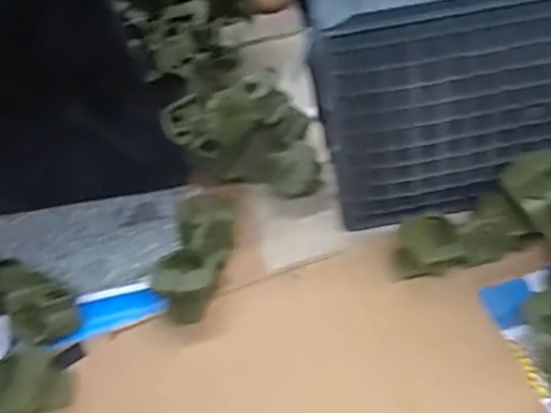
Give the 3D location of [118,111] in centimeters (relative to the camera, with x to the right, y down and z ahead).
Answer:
(-25.8, -16.2, 104.0)

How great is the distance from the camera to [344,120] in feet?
2.291

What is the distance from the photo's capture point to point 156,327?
81.6 cm

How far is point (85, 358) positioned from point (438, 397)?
0.437 metres

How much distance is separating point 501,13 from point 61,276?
70.2cm

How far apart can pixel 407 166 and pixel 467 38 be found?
0.189 meters

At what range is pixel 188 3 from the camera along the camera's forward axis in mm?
1020

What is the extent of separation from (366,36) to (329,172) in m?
0.345

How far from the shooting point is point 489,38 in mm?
620

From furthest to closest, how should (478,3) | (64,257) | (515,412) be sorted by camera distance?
(64,257), (515,412), (478,3)

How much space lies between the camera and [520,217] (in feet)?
2.347

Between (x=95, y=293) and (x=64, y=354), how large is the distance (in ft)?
0.312

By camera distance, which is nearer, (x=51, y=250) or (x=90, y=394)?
(x=90, y=394)

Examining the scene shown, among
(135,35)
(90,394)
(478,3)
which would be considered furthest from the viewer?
(135,35)

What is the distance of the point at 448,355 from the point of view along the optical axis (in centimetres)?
71.7

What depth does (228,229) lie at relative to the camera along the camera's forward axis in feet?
2.880

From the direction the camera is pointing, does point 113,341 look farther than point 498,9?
Yes

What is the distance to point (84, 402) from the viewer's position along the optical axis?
2.537ft

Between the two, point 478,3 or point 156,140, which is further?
point 156,140

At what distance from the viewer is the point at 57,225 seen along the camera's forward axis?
1.014 metres

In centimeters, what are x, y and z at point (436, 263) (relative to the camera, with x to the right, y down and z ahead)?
(20.0, 7.0, 73.8)

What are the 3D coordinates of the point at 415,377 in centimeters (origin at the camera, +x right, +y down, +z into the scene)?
(16.5, 19.8, 71.1)

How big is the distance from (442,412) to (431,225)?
8.78 inches
